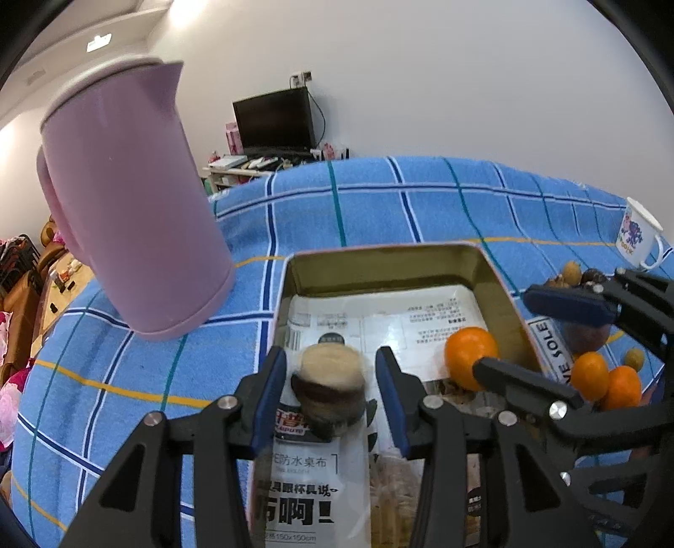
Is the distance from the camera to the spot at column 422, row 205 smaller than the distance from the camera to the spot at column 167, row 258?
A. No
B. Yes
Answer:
A.
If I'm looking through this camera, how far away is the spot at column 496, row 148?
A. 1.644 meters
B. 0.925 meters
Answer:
B.
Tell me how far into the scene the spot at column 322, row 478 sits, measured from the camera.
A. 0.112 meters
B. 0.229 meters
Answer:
A.
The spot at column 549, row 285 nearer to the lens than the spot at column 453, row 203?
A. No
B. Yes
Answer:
B.
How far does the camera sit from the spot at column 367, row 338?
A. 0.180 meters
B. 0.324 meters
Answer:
A.
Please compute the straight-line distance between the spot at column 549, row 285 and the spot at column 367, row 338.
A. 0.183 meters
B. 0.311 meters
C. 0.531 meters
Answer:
A.
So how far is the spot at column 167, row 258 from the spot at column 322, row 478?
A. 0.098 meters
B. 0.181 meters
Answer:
B.
